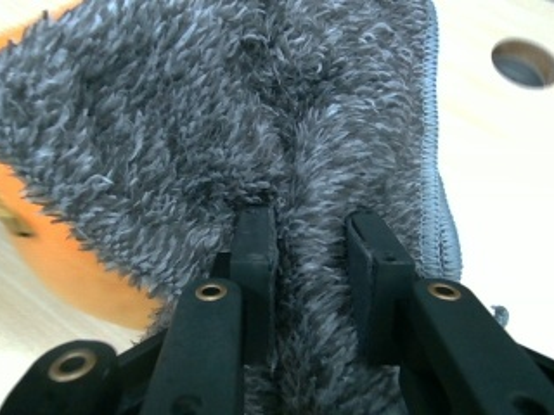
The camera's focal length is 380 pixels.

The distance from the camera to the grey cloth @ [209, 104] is 9.3 cm.
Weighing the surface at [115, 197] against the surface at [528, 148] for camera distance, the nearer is the surface at [115, 197].
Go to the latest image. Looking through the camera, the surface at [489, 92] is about 26.6 cm away.
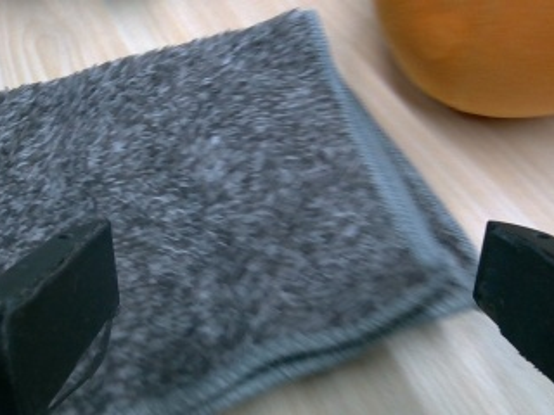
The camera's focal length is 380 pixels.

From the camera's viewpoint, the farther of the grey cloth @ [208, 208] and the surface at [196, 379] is the grey cloth @ [208, 208].
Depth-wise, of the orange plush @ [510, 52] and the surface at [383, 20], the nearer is the orange plush @ [510, 52].
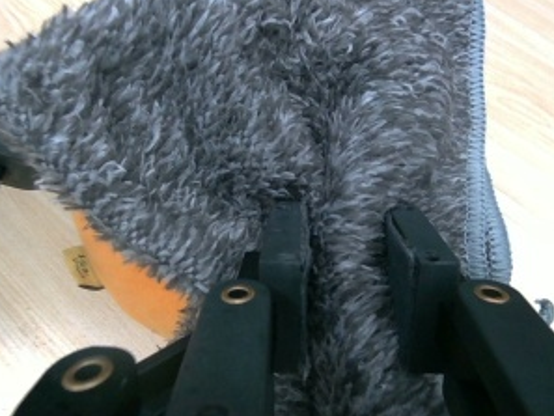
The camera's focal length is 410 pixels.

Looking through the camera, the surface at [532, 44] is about 27.6 cm away.
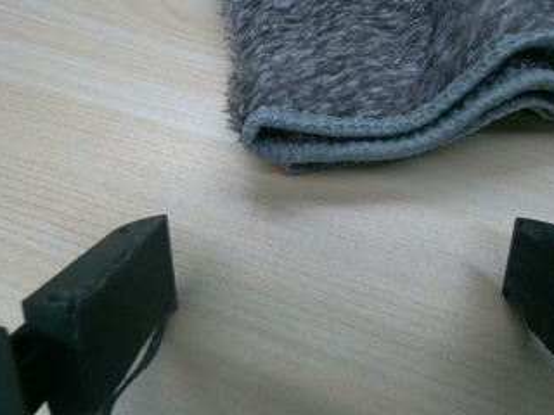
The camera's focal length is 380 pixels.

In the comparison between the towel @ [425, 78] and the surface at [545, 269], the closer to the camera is the surface at [545, 269].
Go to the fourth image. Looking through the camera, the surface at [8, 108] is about 13.8 cm away.
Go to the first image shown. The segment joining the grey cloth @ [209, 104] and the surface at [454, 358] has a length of 7.4 cm.
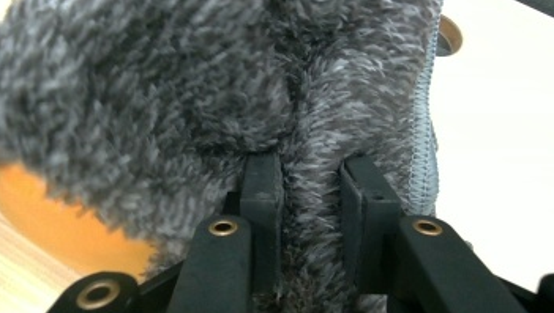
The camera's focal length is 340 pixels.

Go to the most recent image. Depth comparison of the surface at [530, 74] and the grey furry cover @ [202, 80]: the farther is the surface at [530, 74].
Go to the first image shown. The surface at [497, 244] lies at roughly 21.6 cm from the camera.
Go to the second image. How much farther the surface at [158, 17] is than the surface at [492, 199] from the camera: 4.6 cm.
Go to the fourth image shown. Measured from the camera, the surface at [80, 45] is 15.2 cm away.
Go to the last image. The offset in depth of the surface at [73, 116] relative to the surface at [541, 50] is -22.2 cm.
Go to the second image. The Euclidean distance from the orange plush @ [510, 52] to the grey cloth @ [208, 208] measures 11.9 cm.
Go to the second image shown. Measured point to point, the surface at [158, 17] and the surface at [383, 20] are 11.6 cm apart.
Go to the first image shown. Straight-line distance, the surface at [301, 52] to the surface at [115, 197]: 5.9 cm.
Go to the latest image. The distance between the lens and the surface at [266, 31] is 7.9 cm.
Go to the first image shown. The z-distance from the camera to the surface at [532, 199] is 22.9 cm.
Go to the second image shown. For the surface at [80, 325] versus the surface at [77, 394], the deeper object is the surface at [77, 394].
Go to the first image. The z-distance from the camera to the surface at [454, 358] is 5.3 cm.
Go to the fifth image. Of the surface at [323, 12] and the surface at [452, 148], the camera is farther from the surface at [452, 148].
